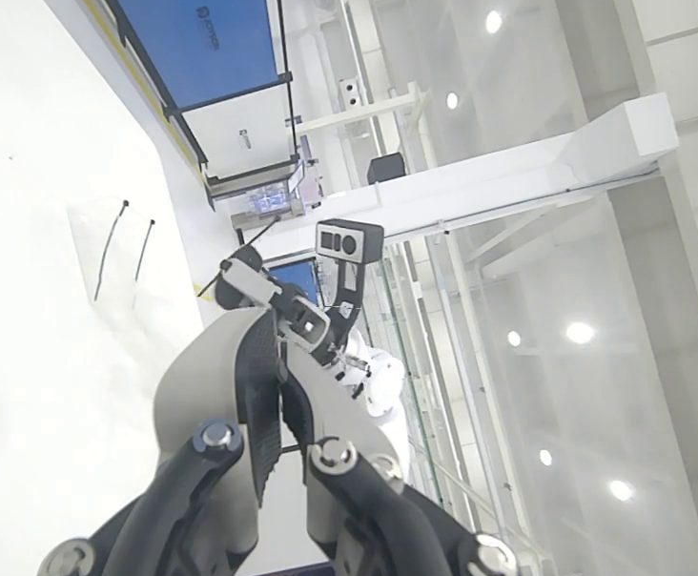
Ranking the point at 614,341 and the point at 159,200 by depth, the farther comes out as the point at 614,341.
Between the point at 147,26 and the point at 392,326, the greater distance from the camera belongs to the point at 392,326.
The camera's distance to the point at 406,217 comes out to 379 cm.
